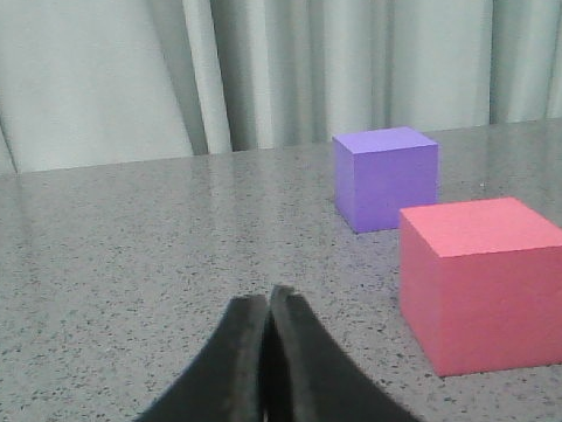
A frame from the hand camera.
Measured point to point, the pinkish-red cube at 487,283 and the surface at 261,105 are 45 cm apart.
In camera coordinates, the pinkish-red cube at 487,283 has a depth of 24 cm.
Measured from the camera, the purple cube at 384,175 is 40 cm away.
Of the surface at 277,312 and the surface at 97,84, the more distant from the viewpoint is the surface at 97,84.
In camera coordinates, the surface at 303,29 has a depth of 65 cm.
